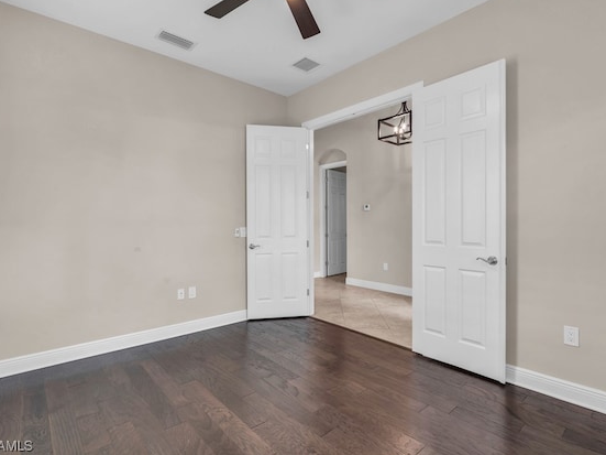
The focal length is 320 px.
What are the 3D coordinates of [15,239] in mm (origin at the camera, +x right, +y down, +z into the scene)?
(-2369, 98, 2692)

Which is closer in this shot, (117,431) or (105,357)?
(117,431)

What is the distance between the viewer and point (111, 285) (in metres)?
3.16

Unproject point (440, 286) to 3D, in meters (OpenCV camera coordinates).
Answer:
(1.20, 0.52, 2.78)

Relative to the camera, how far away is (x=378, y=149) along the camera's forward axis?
18.8 ft

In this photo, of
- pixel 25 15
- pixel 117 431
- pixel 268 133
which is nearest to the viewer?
pixel 117 431

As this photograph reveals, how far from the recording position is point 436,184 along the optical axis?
9.17 feet

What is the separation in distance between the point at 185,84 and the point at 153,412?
321 centimetres

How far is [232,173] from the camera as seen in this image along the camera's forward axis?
4004mm

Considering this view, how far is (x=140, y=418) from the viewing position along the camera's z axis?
2.08 metres

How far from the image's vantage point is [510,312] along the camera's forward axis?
8.06 ft

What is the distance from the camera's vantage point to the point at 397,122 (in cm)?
534

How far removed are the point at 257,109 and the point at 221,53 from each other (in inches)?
36.3

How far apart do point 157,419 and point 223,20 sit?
10.4 ft

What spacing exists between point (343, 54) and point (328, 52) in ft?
0.57

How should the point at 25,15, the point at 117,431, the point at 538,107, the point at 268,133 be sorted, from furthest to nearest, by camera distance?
the point at 268,133 → the point at 25,15 → the point at 538,107 → the point at 117,431

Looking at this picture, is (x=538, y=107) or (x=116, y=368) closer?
(x=538, y=107)

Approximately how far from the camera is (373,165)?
585 centimetres

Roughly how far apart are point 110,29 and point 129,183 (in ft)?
4.69

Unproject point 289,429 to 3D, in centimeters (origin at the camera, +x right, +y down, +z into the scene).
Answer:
(-8, 121, 194)

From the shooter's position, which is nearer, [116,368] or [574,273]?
[574,273]

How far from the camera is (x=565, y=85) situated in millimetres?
2184

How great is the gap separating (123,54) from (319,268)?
5247 mm
